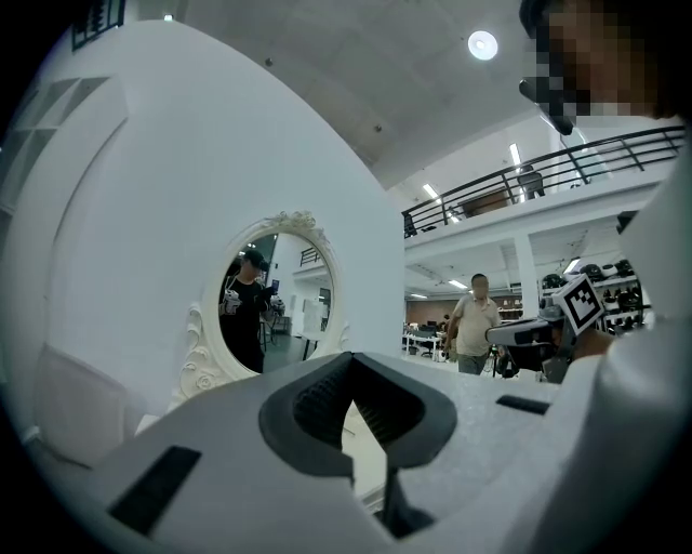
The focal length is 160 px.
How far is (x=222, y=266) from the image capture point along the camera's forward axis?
0.44 meters

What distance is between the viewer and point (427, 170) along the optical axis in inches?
150.61

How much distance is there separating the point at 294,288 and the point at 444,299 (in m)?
6.18

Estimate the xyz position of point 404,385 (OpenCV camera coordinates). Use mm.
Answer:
(26, 53, 65)

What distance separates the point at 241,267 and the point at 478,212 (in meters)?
3.47

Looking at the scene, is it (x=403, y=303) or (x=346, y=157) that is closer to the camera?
(x=346, y=157)

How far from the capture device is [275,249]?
1.906 ft

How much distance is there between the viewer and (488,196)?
2177 mm

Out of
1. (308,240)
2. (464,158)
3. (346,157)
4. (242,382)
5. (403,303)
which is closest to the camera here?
(242,382)

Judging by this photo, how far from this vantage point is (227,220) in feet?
1.51

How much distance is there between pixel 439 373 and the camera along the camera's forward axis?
0.236ft

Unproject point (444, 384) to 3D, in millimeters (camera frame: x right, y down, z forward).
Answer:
(46, 53, 62)

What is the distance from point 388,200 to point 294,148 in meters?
0.76

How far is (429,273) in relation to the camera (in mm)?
4127

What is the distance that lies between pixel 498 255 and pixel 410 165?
3033 millimetres

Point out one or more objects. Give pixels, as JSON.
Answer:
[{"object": "oval mirror", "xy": [269, 298]}]

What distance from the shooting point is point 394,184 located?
4211mm

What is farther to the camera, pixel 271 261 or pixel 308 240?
pixel 308 240
